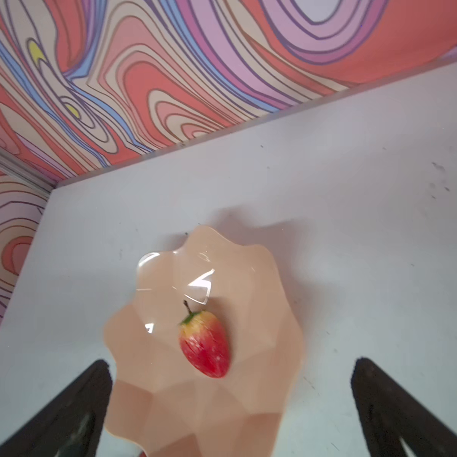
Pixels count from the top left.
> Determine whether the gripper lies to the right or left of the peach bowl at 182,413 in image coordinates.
right
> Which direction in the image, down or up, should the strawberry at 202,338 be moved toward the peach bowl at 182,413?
down
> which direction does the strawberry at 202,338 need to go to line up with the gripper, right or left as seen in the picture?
right
